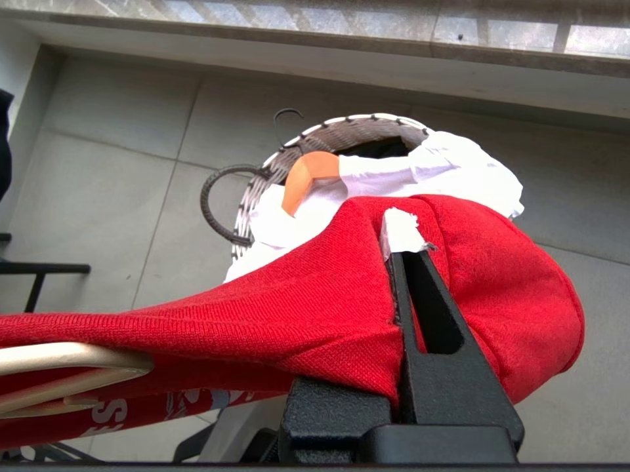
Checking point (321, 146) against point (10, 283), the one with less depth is point (321, 146).
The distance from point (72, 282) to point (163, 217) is 39 cm.
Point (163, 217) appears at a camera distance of 121 cm.
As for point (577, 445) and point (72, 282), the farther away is point (72, 282).
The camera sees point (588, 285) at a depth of 77 cm.
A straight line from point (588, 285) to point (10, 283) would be 166 cm long.
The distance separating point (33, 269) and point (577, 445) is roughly 133 cm.
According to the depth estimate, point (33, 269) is 116 cm from the camera.
